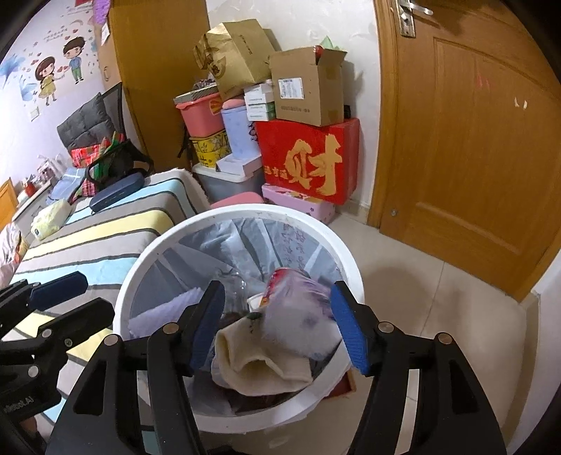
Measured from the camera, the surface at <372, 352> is 64 millimeters away.
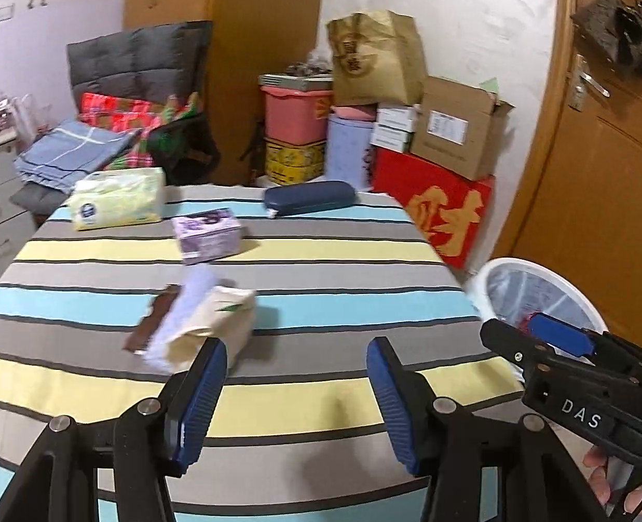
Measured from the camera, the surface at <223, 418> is 198 millimeters away.
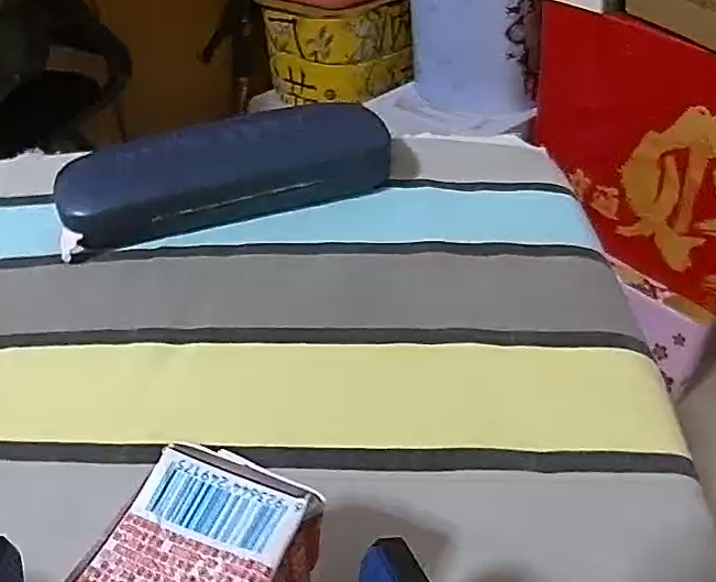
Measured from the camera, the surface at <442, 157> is 322 millimeters away.
